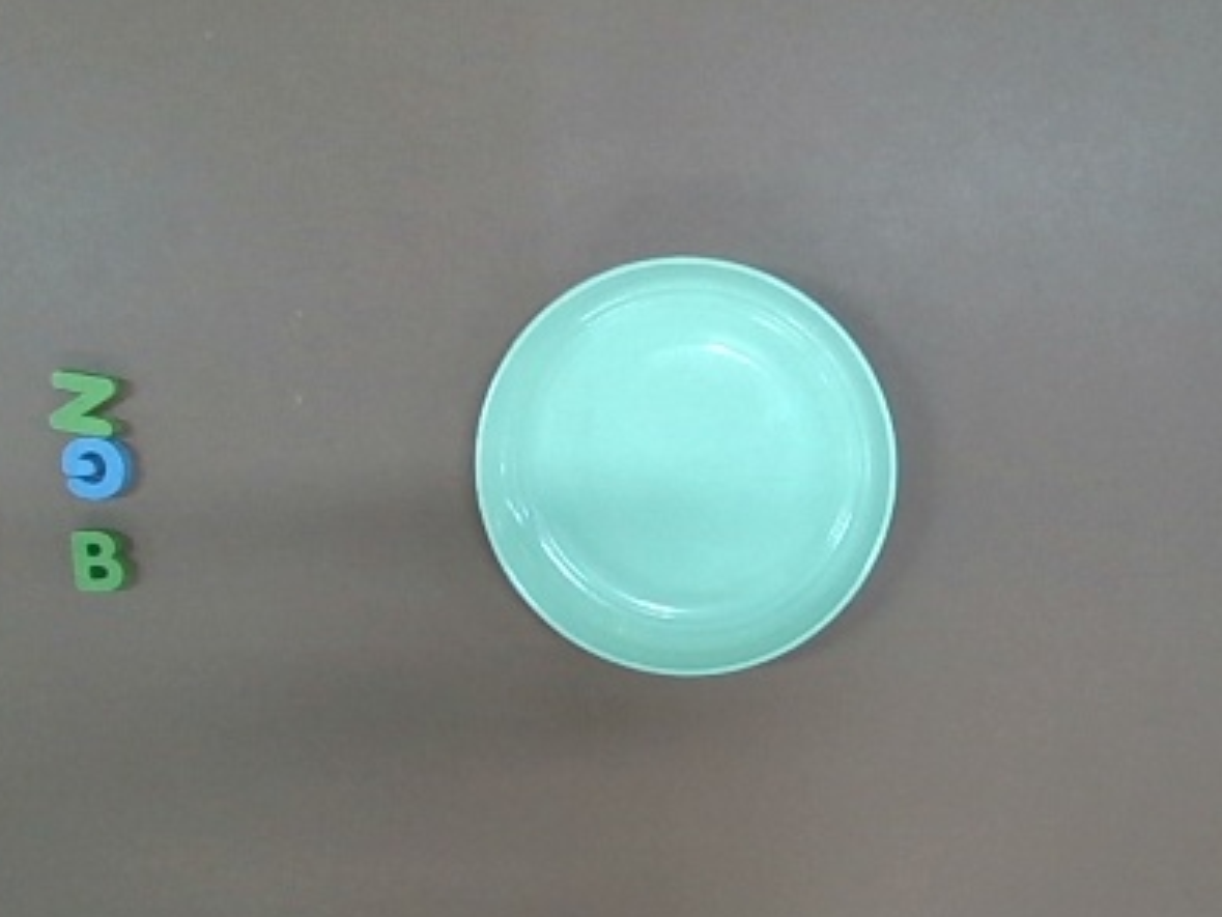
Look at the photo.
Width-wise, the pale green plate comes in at 0.199 meters.
